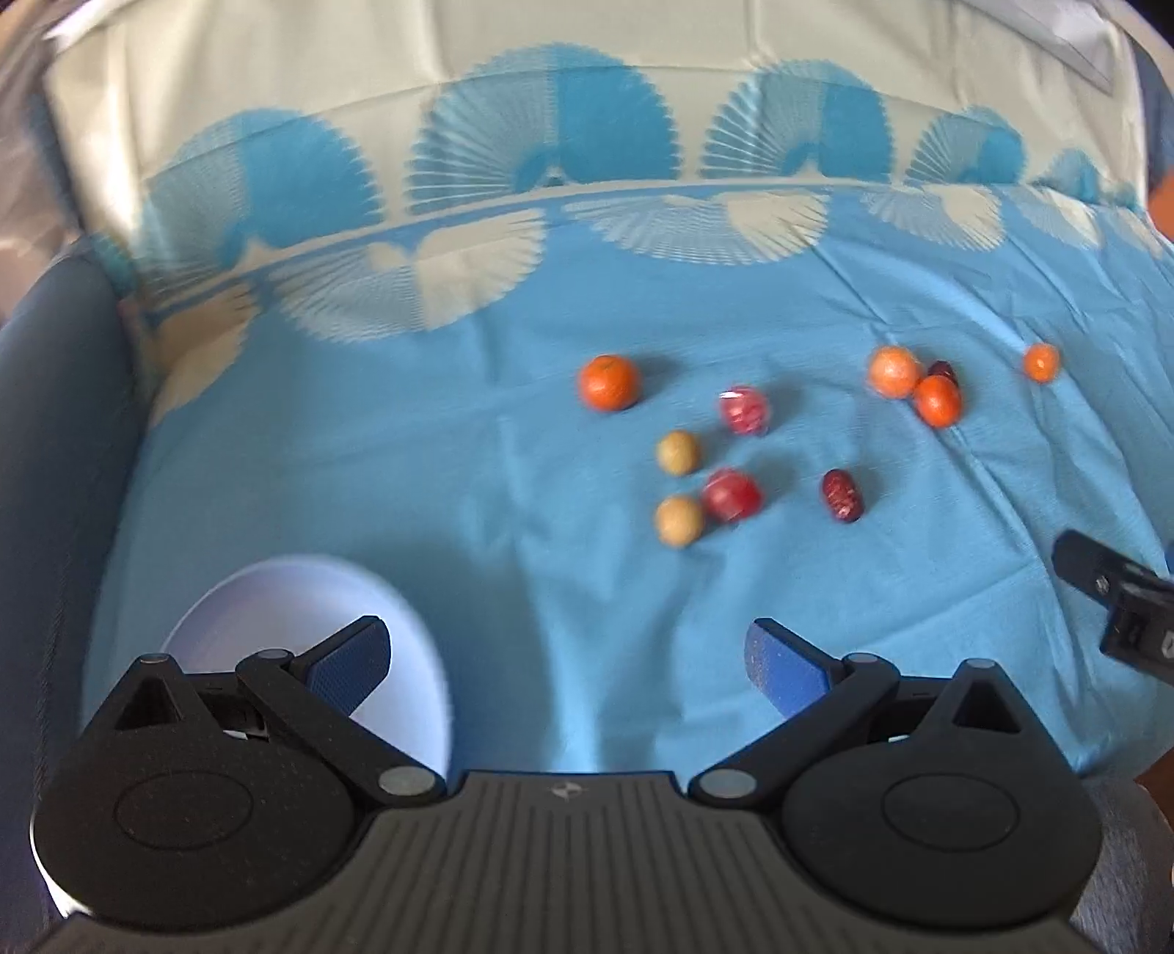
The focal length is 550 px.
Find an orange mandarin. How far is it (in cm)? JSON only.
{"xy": [610, 382], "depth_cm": 34.0}
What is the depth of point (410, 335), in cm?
41.7
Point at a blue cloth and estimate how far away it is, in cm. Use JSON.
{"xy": [514, 514], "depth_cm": 31.9}
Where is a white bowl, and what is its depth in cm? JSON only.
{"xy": [294, 610], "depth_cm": 27.8}
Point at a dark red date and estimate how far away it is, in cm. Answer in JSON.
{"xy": [842, 496], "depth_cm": 28.8}
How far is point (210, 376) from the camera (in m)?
0.428
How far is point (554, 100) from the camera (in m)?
0.420
